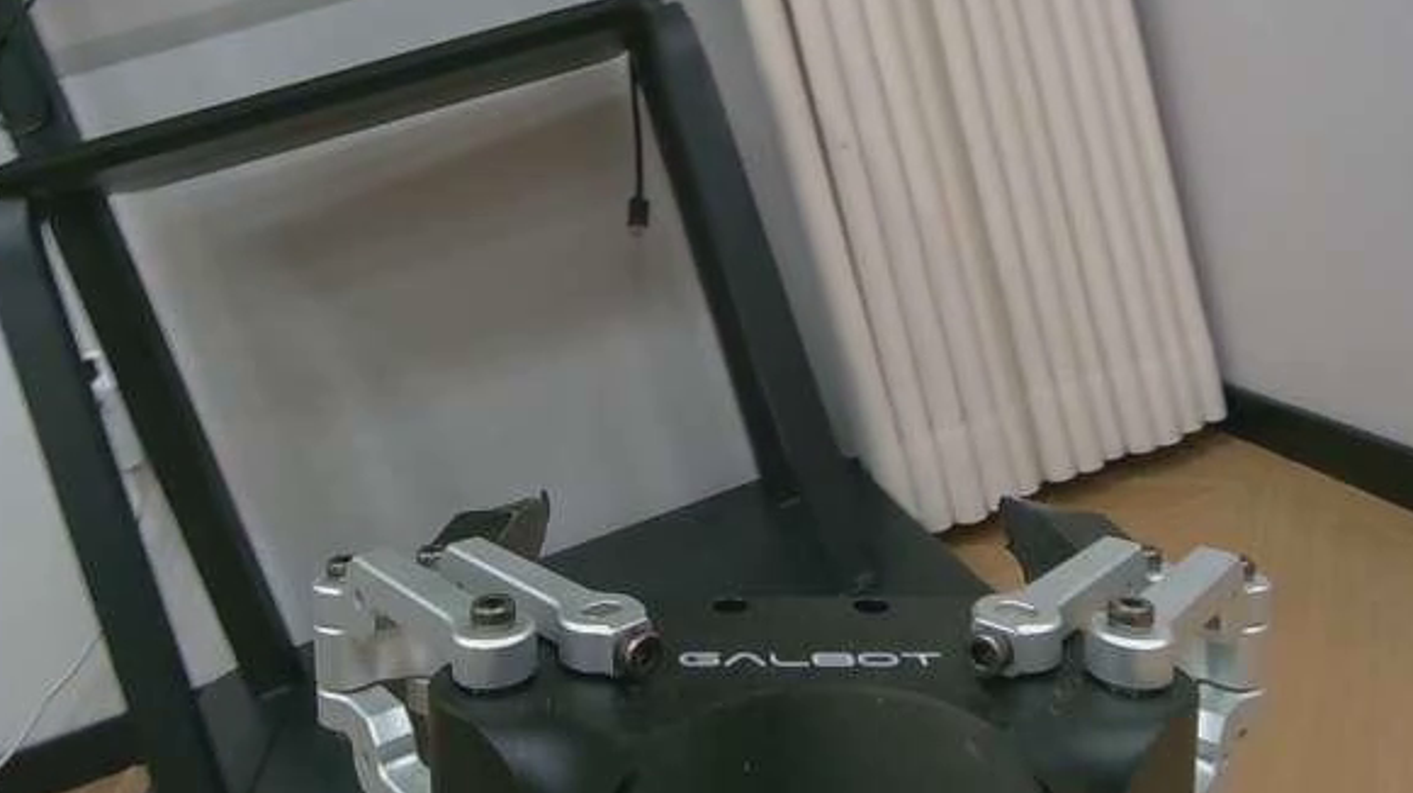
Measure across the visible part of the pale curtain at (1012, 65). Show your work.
Actual span ≈ 37.1 cm
Opposite edges: (778, 126), (1139, 33)
Span in the image = √((1139 - 778)² + (126 - 33)²) = 373 px
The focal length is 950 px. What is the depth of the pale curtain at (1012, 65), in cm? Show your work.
Depth = focal length × actual span / span in the image = 950 × 37.1 / 373 = 94.5 cm
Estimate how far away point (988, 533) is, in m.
0.954
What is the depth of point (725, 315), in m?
0.933
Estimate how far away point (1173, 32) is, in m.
0.919
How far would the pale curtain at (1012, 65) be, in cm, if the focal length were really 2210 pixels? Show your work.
Depth = focal length × actual span / span in the image = 2210 × 37.1 / 373 = 219.8 cm
